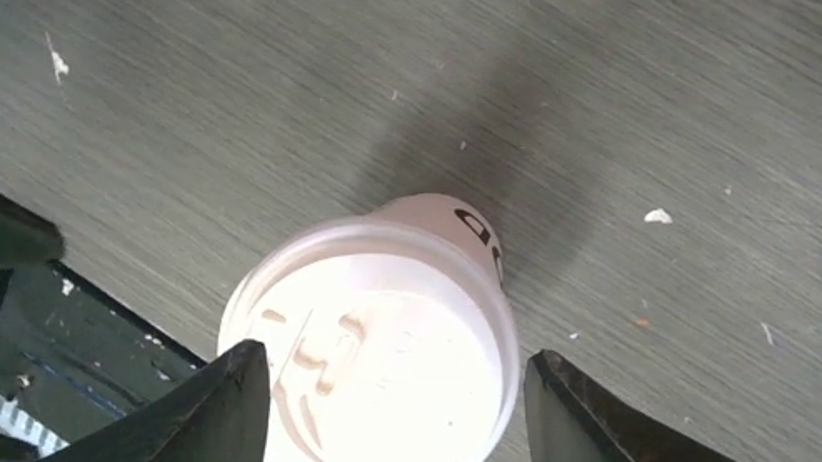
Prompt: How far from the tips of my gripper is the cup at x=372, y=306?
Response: approx. 53 mm

